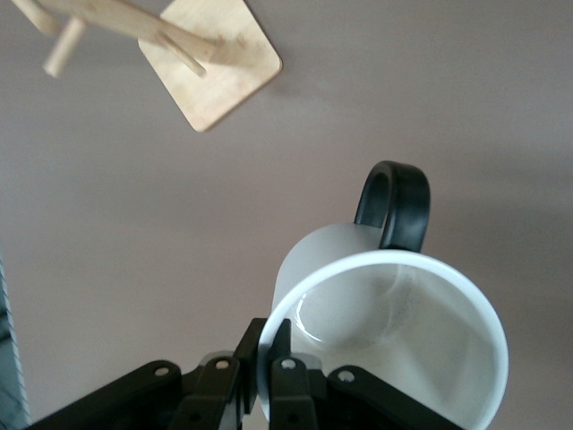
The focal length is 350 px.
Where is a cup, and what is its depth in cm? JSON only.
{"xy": [374, 305], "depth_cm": 19.9}
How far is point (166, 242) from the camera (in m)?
0.583
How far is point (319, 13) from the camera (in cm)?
43.9
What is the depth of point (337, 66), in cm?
45.0
